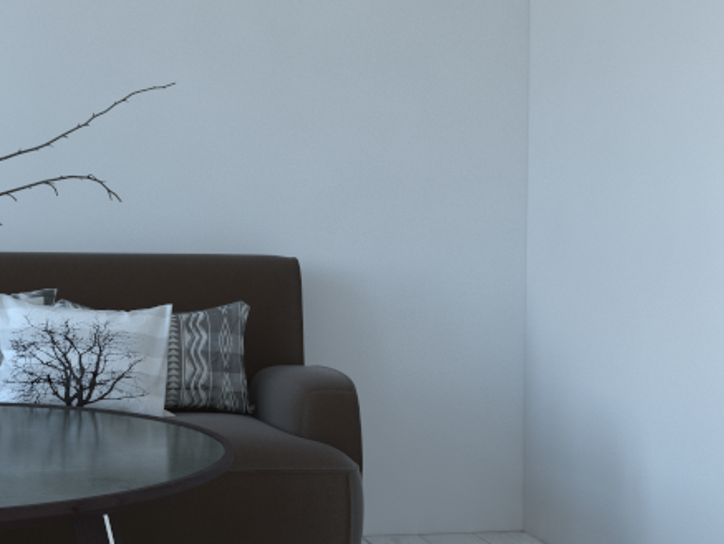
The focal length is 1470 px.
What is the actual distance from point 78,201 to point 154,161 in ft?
0.81

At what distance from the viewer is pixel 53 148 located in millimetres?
4109

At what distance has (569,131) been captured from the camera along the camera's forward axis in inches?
167

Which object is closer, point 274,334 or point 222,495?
point 222,495

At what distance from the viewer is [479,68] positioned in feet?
14.7

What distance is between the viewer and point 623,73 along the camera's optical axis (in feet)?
12.8

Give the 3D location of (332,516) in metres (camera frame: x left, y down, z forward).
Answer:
(0.07, 0.55, 3.40)

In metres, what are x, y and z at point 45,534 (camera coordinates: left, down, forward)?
(0.68, 0.56, 3.17)

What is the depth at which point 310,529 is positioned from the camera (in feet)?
11.1

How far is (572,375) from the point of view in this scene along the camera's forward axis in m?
4.23

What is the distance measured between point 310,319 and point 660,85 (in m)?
1.26

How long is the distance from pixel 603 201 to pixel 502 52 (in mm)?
697

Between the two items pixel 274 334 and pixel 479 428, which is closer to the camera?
pixel 274 334

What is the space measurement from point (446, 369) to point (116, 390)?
1234 millimetres

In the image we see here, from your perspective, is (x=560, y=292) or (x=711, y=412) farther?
(x=560, y=292)

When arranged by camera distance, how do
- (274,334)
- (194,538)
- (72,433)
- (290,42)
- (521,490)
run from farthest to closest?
(521,490), (290,42), (274,334), (194,538), (72,433)

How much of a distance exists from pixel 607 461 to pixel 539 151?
3.19 feet

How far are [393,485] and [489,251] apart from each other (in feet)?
2.49

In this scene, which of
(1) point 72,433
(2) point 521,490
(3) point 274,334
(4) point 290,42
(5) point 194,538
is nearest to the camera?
(1) point 72,433

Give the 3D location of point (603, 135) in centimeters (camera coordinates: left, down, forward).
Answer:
(-66, -38, 403)

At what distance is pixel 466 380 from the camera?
14.8 ft

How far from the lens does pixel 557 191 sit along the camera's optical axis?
4323mm

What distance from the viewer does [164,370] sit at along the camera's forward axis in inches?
145
